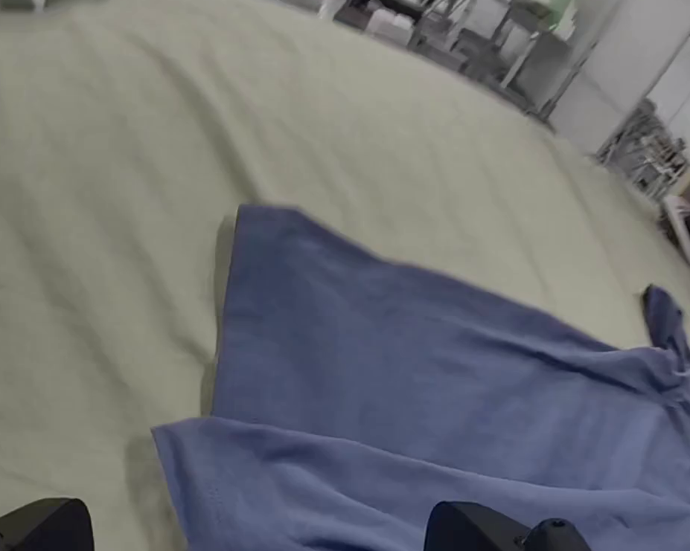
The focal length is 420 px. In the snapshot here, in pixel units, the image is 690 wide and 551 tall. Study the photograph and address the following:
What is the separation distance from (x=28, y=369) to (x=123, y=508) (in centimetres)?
7.2

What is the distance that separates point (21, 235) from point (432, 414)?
9.32 inches

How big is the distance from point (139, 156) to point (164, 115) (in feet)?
0.20

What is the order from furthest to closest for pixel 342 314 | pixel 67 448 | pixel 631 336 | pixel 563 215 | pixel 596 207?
pixel 596 207 > pixel 563 215 > pixel 631 336 > pixel 342 314 > pixel 67 448

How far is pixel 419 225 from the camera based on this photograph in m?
0.33

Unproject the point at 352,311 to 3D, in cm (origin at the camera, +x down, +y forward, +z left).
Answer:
(2.0, 23.4, -0.4)

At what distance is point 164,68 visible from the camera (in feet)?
1.13

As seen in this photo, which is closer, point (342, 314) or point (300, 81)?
point (342, 314)

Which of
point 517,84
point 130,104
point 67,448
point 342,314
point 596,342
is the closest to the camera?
point 67,448

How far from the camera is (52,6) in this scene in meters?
0.39

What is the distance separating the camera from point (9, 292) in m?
0.15

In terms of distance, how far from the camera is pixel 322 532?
145 millimetres

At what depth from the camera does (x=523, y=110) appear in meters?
3.27

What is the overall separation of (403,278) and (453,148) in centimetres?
26.9

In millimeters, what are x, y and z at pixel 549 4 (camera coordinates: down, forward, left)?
(-2304, 2925, -1834)

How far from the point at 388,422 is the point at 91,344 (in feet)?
0.47

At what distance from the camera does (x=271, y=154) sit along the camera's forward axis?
307 mm

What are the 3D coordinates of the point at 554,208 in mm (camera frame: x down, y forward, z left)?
(-90, 513, -273)

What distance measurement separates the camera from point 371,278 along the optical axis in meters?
0.26

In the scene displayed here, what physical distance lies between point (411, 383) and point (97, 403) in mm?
156

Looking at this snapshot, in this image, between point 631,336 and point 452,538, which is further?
point 631,336

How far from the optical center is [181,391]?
0.538ft

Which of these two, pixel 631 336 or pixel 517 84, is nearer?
pixel 631 336
